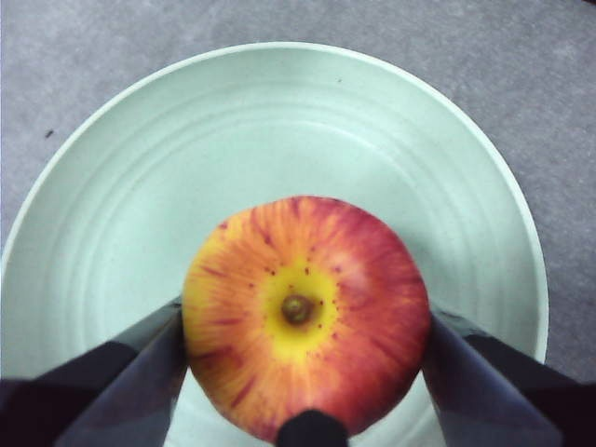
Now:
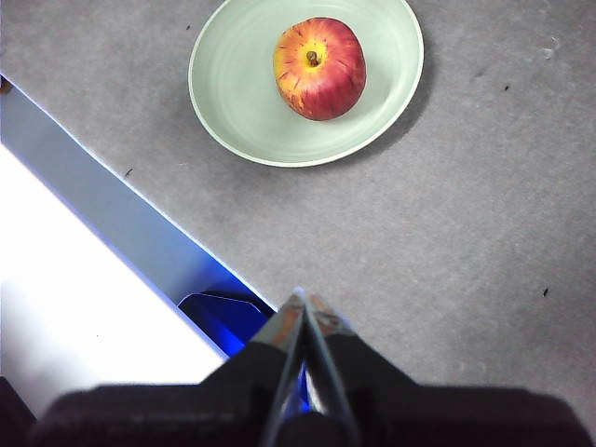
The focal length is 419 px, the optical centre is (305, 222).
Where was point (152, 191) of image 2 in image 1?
out of view
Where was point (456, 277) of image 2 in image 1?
out of view
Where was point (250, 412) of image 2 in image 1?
on the gripper
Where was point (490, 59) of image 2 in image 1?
out of view
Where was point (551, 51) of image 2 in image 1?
out of view
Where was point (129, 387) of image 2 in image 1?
on the gripper
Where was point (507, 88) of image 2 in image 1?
out of view
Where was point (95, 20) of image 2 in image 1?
out of view
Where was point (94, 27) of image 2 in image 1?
out of view
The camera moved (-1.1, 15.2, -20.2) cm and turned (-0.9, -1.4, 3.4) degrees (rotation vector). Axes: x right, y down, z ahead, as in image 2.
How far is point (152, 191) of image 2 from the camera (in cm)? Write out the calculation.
In image 1: out of view, so can't triangulate
Depth by eye ≈ 36.5 cm
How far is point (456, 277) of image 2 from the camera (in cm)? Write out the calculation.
In image 1: out of view, so can't triangulate
Depth by eye ≈ 30.5 cm
